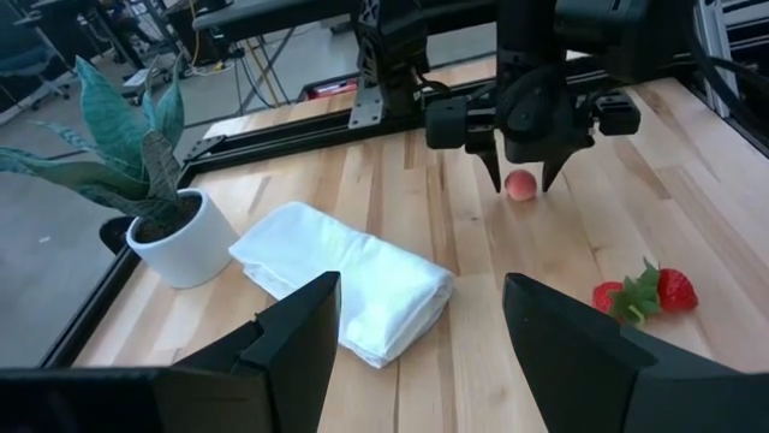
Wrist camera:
If I exchange the positions of the pink ball at (519,181) and the strawberry at (677,294), which way does the pink ball at (519,181) travel in this photo, right or left? right
Seen from the wrist camera, if the arm fetches the strawberry at (677,294) and brings it back to the gripper's starting point, is the trip back a move to the left? yes
The pink ball at (519,181) would linger in the frame longest under a pan in which direction, left or right? right
